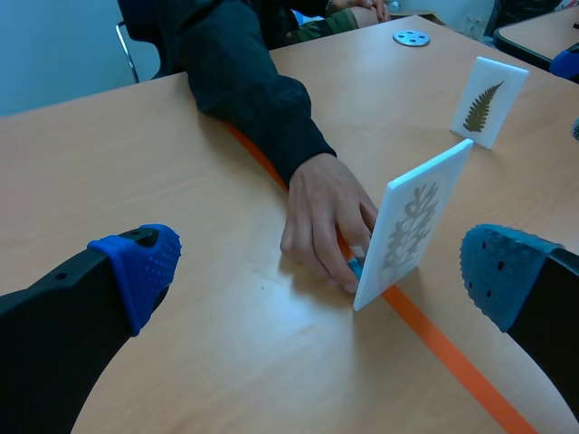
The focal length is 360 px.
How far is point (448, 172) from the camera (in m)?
0.252
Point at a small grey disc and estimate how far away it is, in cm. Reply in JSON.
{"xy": [412, 38], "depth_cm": 68.8}
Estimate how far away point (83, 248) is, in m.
0.356
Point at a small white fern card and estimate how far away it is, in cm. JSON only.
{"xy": [495, 83], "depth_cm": 41.4}
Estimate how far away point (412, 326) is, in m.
0.309
